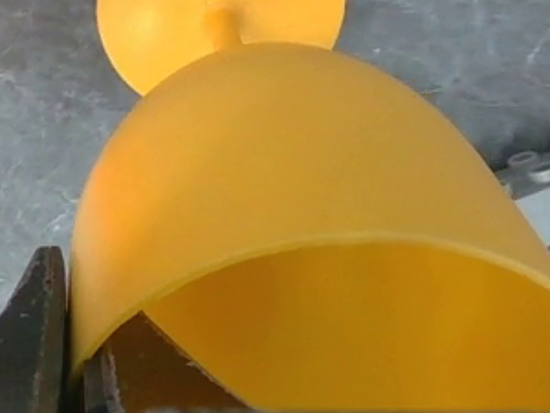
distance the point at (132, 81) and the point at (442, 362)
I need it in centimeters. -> 13.9
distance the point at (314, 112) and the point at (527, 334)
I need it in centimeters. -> 4.8
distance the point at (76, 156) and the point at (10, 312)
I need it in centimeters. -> 19.5
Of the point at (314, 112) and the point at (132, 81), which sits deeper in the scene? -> point at (132, 81)
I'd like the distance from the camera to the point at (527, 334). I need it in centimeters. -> 13.1
